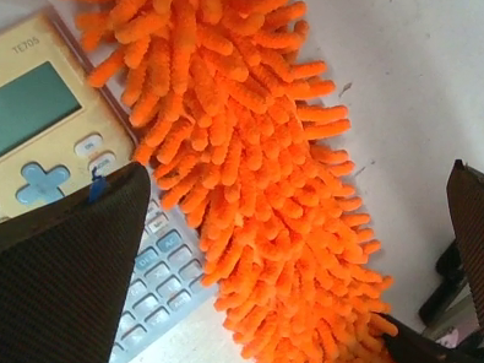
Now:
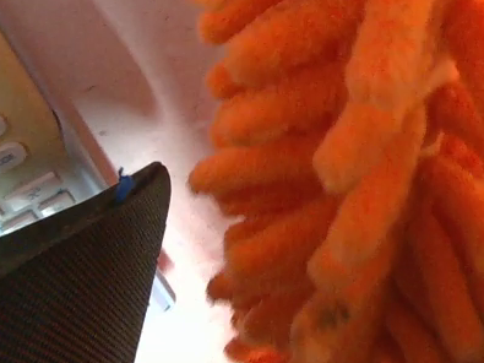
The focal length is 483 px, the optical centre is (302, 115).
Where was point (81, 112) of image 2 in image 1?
hidden
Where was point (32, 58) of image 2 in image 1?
[114, 104]
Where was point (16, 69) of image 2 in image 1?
[105, 107]
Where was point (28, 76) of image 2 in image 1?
[112, 111]
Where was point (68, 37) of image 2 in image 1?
hidden
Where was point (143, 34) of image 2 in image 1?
hidden
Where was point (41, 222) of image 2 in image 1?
on the gripper
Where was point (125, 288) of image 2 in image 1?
on the gripper
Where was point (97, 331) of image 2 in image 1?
on the gripper
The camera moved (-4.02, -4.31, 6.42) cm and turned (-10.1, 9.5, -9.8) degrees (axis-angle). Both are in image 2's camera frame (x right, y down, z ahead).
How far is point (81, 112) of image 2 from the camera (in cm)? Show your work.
Match in image 1: hidden, so can't triangulate
Estimated depth ≈ 14.7 cm
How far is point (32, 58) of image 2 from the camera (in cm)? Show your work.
Match in image 1: (114, 104)
Lens distortion: small
Without the rotation = (114, 104) rotated by (10.1, -9.5, 9.8) degrees = (21, -30)
Shift in y = -30 - 58 = -88 px
Pixels from centre = -30 - 115 = -145 px
Depth = (focal length · move down - pixels from centre · move ahead) / shift = (483 · (-4.31) - (-145) · 6.42) / (-88) = (-2081.73 - (-930.9)) / (-88) = -1150.83 / (-88) = 13.1 cm
